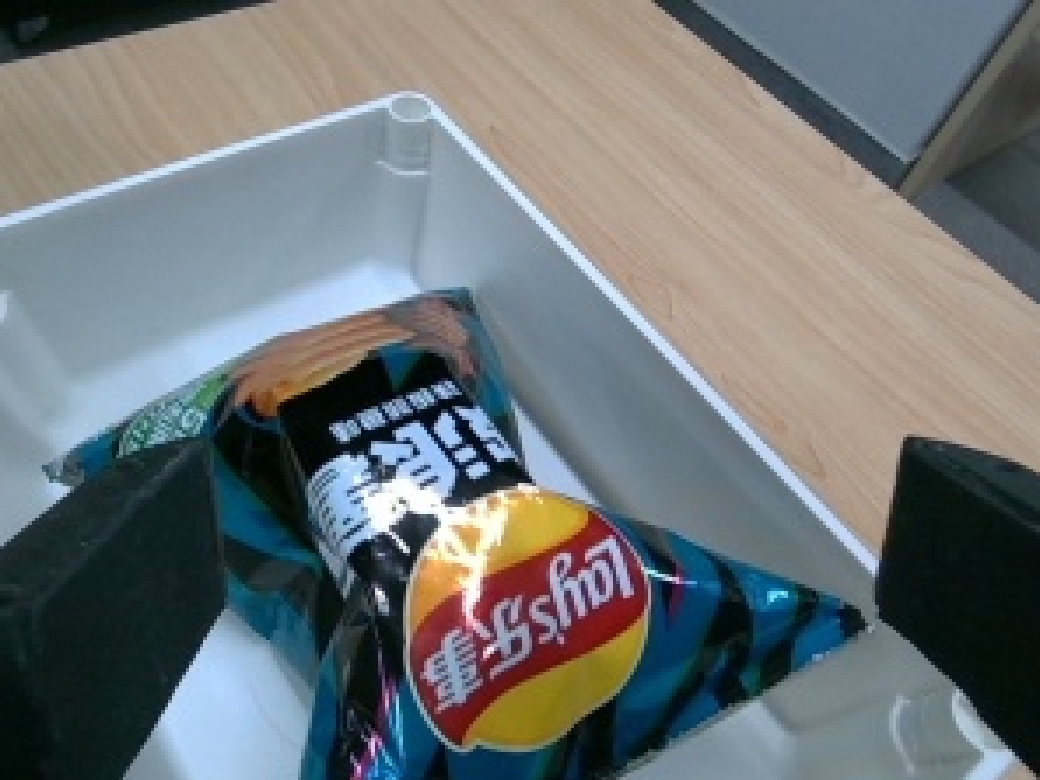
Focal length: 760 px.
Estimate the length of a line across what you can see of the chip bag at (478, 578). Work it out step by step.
True size ≈ 14.4 cm
Edges: (312, 329), (611, 777)
Size in pixels = √((611 − 312)² + (777 − 329)²) = 539 px
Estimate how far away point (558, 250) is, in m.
0.267
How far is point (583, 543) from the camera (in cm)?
17.2
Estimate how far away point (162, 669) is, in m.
0.080
